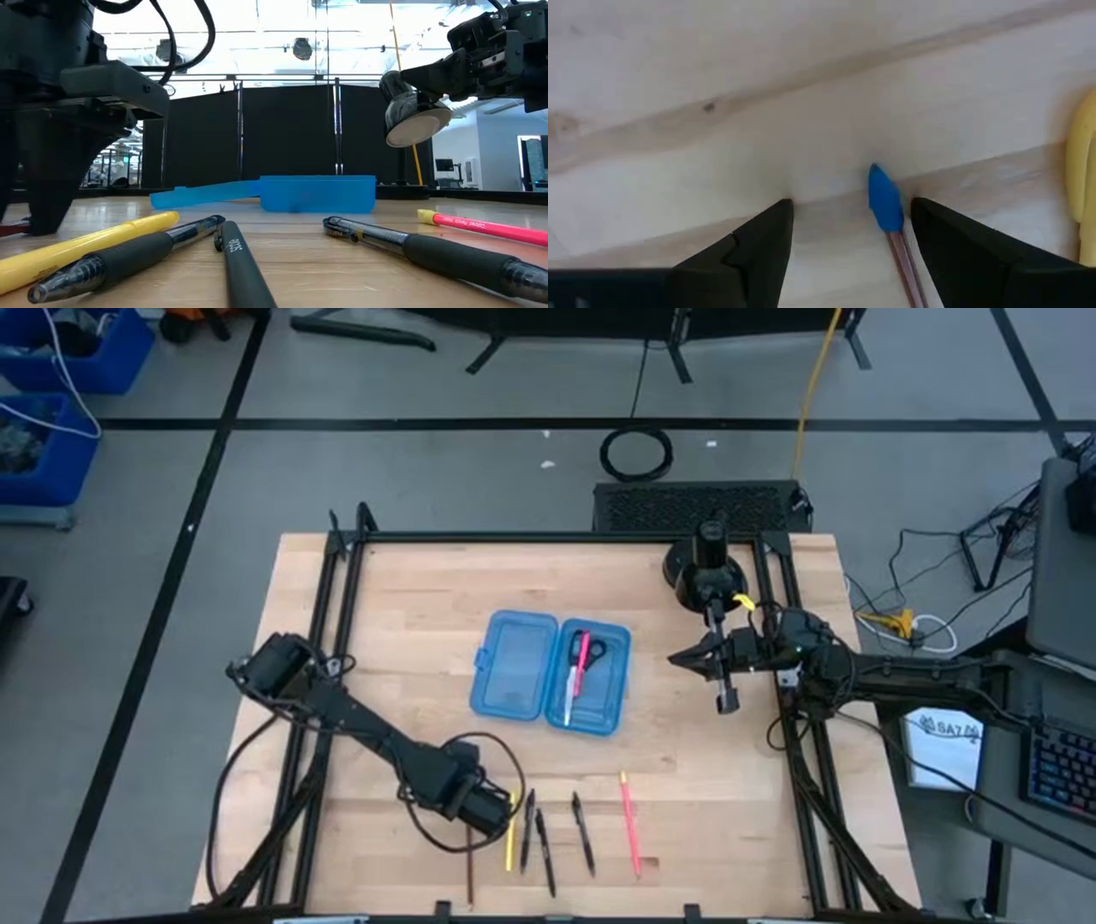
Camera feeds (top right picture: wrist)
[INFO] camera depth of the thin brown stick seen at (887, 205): 0.103 m.
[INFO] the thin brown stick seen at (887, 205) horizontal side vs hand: Right.
